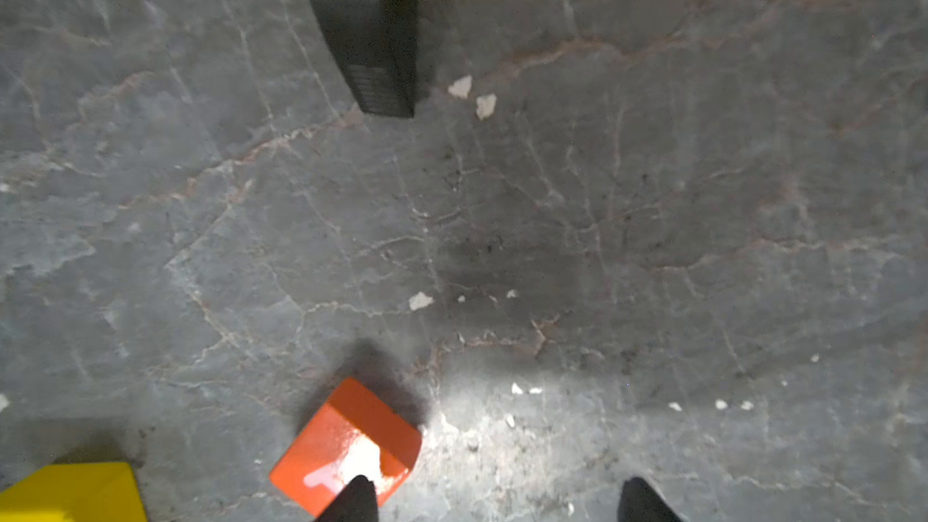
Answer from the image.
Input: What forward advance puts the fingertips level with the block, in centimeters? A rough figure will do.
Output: 1 cm
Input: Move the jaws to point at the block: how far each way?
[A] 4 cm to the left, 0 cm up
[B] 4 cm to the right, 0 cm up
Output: A
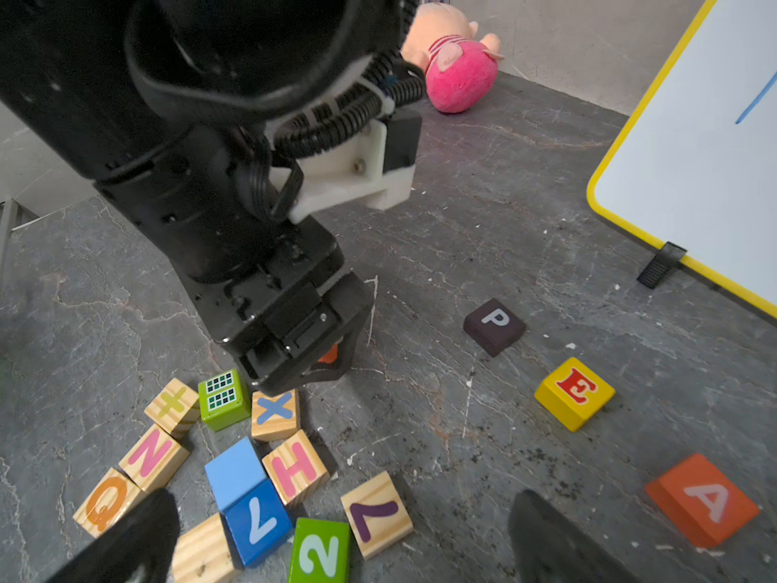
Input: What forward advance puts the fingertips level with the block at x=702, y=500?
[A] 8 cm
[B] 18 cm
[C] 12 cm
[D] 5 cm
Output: D
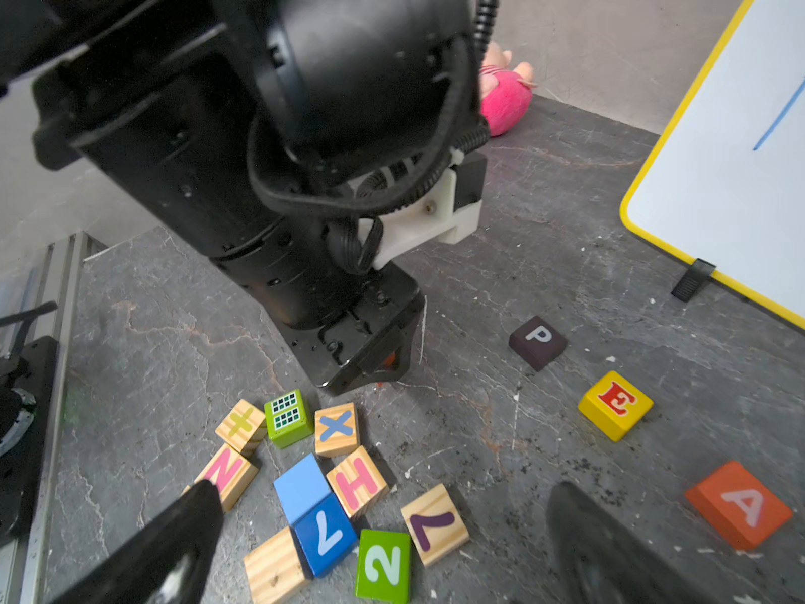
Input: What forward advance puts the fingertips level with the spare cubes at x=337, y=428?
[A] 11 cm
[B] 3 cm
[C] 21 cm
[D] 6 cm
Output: A
